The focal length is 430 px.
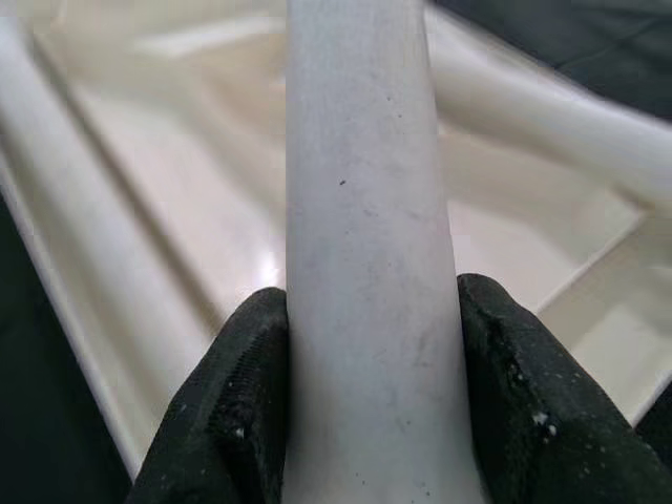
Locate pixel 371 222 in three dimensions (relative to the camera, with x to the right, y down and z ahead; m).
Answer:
(0.006, -0.005, 0.077)

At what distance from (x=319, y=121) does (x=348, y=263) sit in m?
0.029

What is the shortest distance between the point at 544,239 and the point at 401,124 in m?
0.165

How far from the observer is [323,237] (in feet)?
0.257

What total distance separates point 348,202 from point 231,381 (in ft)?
0.120

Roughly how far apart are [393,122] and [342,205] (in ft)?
0.065

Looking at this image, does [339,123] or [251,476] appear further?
[339,123]

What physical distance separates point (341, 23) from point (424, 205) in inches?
1.65

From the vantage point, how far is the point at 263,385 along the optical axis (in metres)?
0.067

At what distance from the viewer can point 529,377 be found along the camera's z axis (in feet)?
0.198

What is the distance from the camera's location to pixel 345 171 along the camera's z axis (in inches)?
3.14

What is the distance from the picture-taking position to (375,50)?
86 mm

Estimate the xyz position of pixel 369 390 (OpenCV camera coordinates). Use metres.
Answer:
(0.005, 0.024, 0.070)

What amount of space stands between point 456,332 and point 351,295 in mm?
20

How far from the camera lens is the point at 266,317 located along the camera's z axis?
7.8 cm

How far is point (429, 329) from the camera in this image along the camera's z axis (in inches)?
2.90

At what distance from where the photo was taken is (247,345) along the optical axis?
0.071 m

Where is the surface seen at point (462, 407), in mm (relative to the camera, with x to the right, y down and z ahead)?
(22, 28, 74)

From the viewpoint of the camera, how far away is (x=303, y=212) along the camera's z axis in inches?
3.24
